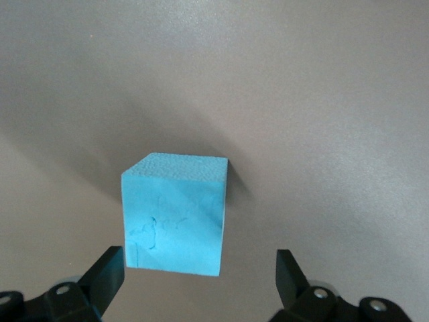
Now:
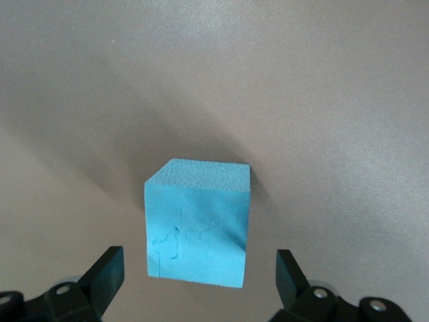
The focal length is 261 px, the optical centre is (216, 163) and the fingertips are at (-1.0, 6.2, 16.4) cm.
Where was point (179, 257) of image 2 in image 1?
[157, 248]
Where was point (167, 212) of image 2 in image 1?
[144, 203]
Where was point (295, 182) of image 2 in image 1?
[272, 175]
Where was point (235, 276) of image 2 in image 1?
[211, 265]
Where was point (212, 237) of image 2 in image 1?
[188, 226]
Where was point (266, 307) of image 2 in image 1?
[247, 298]
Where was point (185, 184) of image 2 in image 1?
[161, 175]
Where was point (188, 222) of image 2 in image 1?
[164, 212]
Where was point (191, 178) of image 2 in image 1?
[168, 170]
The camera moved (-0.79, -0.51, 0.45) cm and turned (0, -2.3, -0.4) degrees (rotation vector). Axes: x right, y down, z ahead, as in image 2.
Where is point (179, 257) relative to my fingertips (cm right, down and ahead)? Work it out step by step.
Same point in image 1: (157, 248)
Lens distortion: small
Corrected for the turn = (157, 248) rotated by (0, 2.3, 0.4) degrees = (167, 247)
Parallax in x = 167 − 179 = -12 px
Pixels from centre = 167 − 216 = -49 px
Depth = (focal length × move right − pixels from centre × move ahead) ÷ parallax = (261 × (-0.79) − (-49) × 0.45) ÷ (-12) = (-206.19 − (-22.05)) ÷ (-12) = -184.14 ÷ (-12) = 15.3 cm
Right of the camera = (x − centre x) × depth ÷ focal length = (179 − 216) × 15.3 ÷ 261 = -2.2 cm
Down from the camera = (y − centre y) × depth ÷ focal length = (257 − 163) × 15.3 ÷ 261 = 5.5 cm
Offset = (right, down, depth) − fingertips = (-2.2, 5.5, 15.3) − (-1.0, 6.2, 16.4) = (-1.2, -0.7, -1.1) cm
Would closing now pinch that exact spot? yes
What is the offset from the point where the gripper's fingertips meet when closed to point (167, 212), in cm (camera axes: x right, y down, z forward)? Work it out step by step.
Same point in image 1: (144, 203)
Lens distortion: small
Corrected for the turn = (144, 203) rotated by (0, 2.3, 0.4) degrees = (155, 202)
Parallax in x = 155 − 167 = -12 px
Pixels from centre = 155 − 216 = -61 px
Depth = (focal length × move right − pixels from centre × move ahead) ÷ parallax = (261 × (-0.79) − (-61) × 0.45) ÷ (-12) = (-206.19 − (-27.45)) ÷ (-12) = -178.74 ÷ (-12) = 14.9 cm
Right of the camera = (x − centre x) × depth ÷ focal length = (167 − 216) × 14.9 ÷ 261 = -2.8 cm
Down from the camera = (y − centre y) × depth ÷ focal length = (212 − 163) × 14.9 ÷ 261 = 2.8 cm
Offset = (right, down, depth) − fingertips = (-2.8, 2.8, 14.9) − (-1.0, 6.2, 16.4) = (-1.8, -3.4, -1.5) cm
Would closing now pinch that exact spot? no
